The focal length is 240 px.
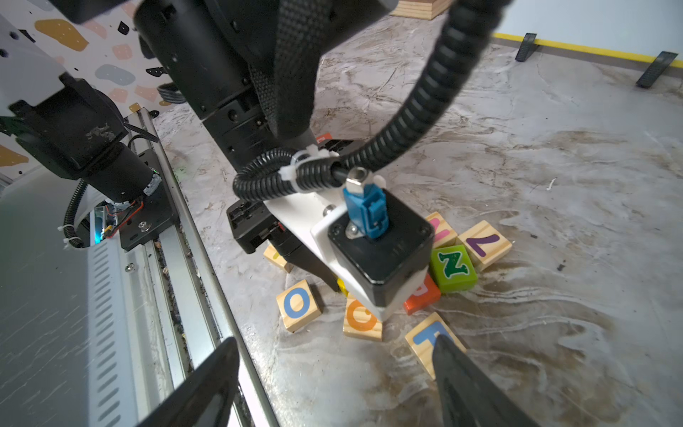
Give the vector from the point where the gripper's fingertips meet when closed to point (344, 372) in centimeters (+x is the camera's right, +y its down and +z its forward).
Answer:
(0.6, 6.2, 8.6)

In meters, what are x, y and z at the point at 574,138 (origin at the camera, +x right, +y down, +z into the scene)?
(0.256, -0.074, 0.257)

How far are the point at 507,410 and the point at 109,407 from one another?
0.955 ft

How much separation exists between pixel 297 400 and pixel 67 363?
238 mm

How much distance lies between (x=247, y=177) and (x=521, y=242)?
8.94 inches

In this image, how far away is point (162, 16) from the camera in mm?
106

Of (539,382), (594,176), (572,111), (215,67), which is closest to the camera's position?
(215,67)

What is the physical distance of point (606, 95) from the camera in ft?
0.92

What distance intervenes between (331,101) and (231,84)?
30.4cm

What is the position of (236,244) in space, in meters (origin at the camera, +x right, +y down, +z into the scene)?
(-0.113, 0.035, 0.271)

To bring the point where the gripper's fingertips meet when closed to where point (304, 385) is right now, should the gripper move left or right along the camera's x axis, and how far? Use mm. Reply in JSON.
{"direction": "left", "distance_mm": 25}

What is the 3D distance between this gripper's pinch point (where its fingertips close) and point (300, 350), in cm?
11.9

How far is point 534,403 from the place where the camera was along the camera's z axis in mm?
150

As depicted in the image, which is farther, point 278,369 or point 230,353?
point 278,369

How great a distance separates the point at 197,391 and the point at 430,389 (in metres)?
0.16

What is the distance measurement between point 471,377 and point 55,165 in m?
0.41

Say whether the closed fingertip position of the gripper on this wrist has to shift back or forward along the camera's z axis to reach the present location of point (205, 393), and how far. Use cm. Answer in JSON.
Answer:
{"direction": "back", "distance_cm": 2.4}

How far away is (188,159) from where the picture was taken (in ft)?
1.29

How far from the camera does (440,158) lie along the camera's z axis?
0.28 meters

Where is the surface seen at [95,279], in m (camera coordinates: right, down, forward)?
(-0.286, 0.075, 0.283)

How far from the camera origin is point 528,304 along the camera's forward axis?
181 mm

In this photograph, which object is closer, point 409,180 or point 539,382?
point 539,382

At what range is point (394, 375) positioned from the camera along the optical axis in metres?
0.17

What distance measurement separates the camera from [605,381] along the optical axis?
5.88 inches

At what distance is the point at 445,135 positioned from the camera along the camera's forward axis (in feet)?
0.98

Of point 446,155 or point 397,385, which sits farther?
point 446,155

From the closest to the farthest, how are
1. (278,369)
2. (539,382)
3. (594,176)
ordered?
(539,382), (278,369), (594,176)
